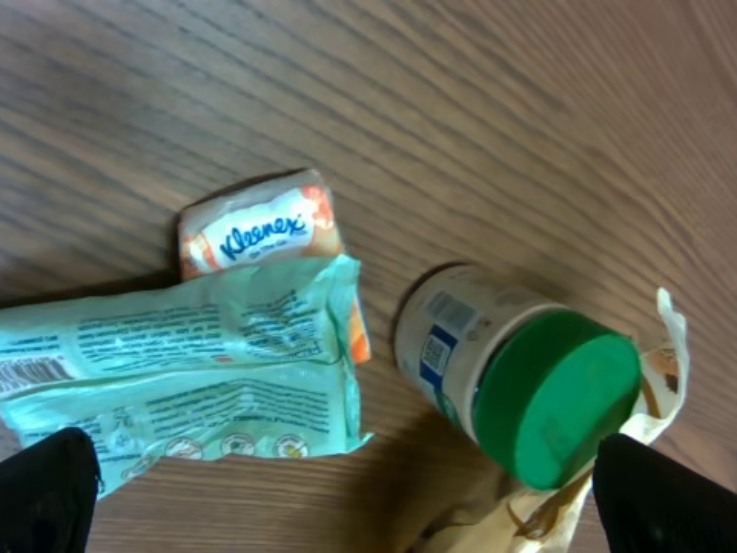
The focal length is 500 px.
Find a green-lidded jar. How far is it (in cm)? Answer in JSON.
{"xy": [525, 370], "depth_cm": 17.1}
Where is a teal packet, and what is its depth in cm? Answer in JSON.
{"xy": [198, 369], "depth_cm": 15.4}
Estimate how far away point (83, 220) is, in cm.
16.2
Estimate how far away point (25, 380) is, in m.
0.146
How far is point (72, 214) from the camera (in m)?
0.160
